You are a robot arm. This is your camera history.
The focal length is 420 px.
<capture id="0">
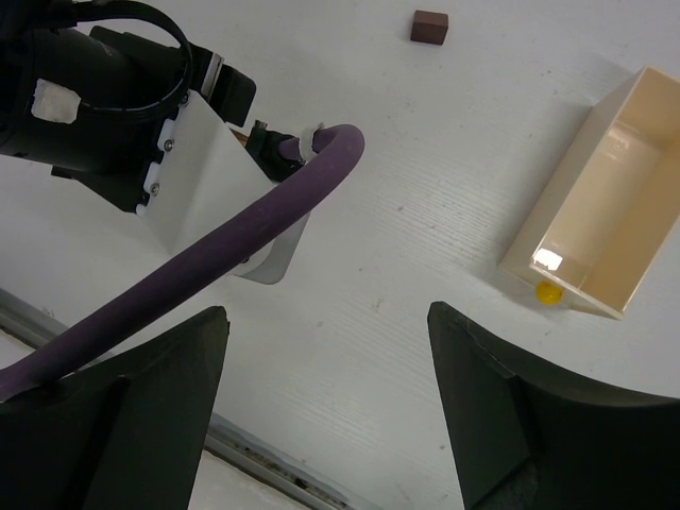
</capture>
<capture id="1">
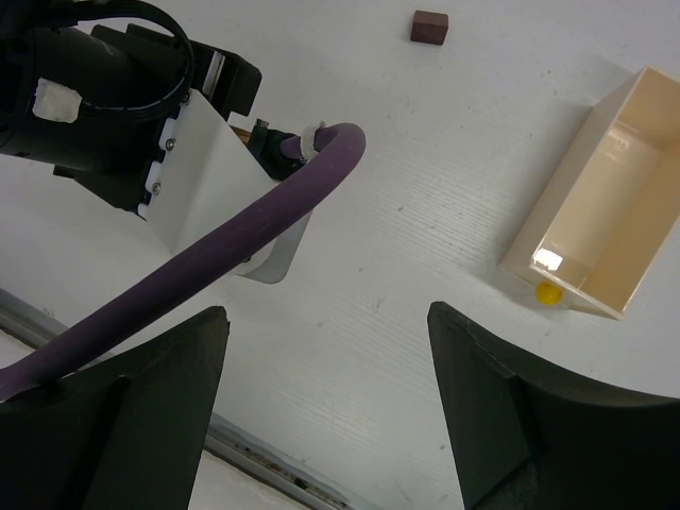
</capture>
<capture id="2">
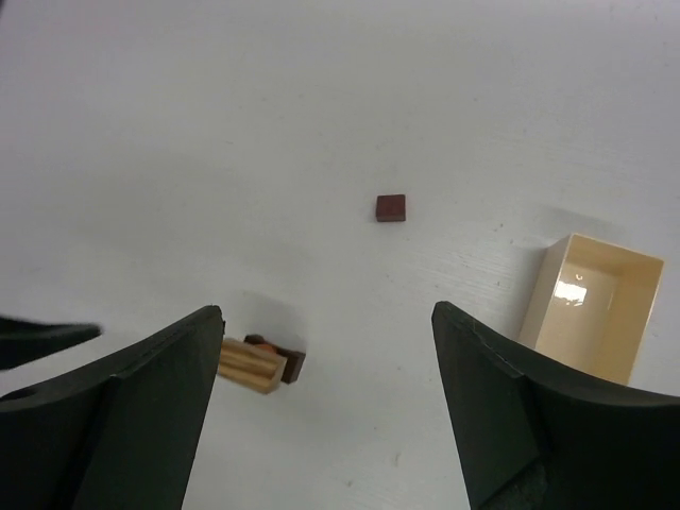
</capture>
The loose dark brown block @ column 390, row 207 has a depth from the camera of 426 mm.
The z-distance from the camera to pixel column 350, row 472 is 412 mm.
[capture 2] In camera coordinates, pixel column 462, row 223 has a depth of 428 mm.
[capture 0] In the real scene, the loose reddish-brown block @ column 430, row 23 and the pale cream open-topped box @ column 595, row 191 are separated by 199 mm, point to point.
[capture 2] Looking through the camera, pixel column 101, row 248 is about 493 mm away.
